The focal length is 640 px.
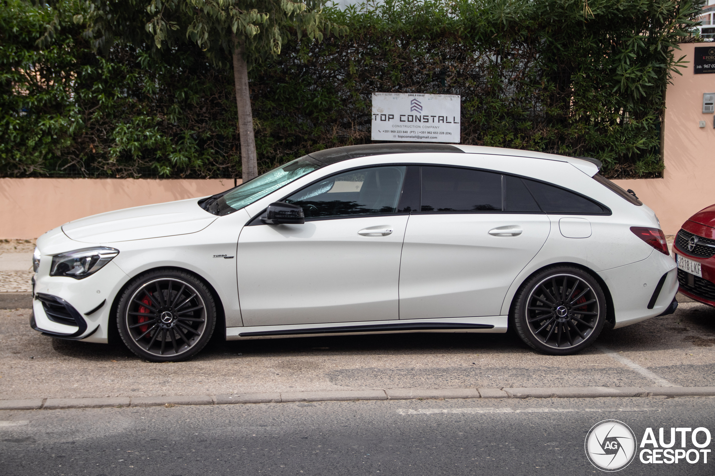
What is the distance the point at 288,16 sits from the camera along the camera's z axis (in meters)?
7.12

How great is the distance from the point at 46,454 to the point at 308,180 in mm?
2545

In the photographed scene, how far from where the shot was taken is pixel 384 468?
3.35m

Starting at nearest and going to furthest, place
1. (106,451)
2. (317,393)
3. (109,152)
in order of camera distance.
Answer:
(106,451) < (317,393) < (109,152)

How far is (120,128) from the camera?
9062 mm

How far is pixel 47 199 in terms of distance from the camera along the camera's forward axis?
920 cm

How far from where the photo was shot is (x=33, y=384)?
4.42m

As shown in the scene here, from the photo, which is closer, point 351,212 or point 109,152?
point 351,212

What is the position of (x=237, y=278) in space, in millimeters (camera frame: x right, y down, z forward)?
(-886, 303, 4707)

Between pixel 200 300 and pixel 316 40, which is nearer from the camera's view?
pixel 200 300

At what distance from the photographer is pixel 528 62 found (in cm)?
977

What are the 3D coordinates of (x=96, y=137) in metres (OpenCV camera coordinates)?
(-3.74, -1.45, 9.14)

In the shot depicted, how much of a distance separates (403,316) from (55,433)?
2.50m

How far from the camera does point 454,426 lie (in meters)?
3.88

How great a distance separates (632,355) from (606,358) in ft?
0.90

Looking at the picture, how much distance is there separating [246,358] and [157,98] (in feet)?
18.1

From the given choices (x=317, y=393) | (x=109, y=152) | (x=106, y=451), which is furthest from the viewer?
(x=109, y=152)

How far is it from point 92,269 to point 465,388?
9.16 feet

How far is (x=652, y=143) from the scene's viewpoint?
10.0 m

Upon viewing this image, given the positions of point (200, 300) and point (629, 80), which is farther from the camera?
point (629, 80)

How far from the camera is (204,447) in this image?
11.6ft

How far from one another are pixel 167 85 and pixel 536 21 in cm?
553

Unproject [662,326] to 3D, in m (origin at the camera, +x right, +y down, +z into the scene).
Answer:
(2.99, 0.87, 6.25)
